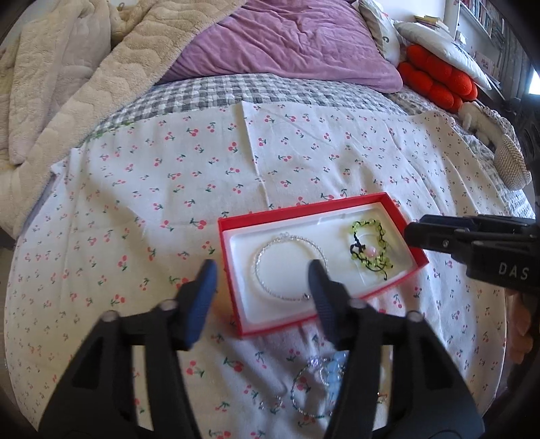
**what depth is the surface at (x=362, y=243) at
Options: 8.6 cm | 12.4 cm | 18.0 cm | 25.9 cm**
18.0 cm

**Identify the one closer to the camera: the surface at (x=424, y=243) or the surface at (x=260, y=232).
Options: the surface at (x=424, y=243) | the surface at (x=260, y=232)**
the surface at (x=424, y=243)

**how far behind the surface at (x=325, y=361), depth-wise, is the surface at (x=259, y=201)?
Options: 4.5 cm | 9.6 cm**
9.6 cm

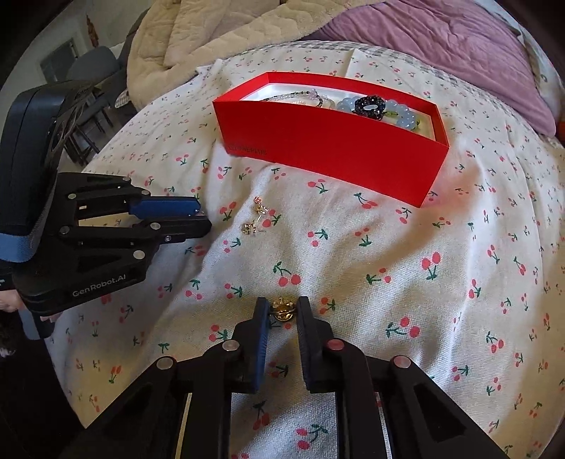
**what depth is the surface at (x=384, y=214) at
Options: 39.8 cm | 23.0 cm | 13.3 cm**
13.3 cm

**Identify the one closer to the camera: the surface at (x=444, y=329) or the surface at (x=402, y=254).
Options: the surface at (x=444, y=329) | the surface at (x=402, y=254)**
the surface at (x=444, y=329)

